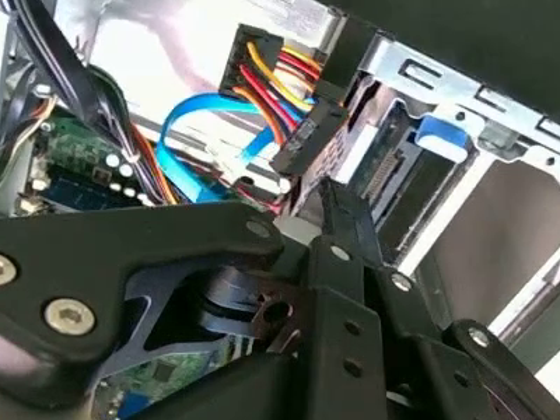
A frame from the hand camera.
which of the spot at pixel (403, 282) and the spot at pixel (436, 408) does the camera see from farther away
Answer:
spot at pixel (403, 282)
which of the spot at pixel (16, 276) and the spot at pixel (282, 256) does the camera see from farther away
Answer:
spot at pixel (282, 256)
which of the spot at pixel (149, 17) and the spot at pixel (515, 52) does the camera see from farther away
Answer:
spot at pixel (149, 17)
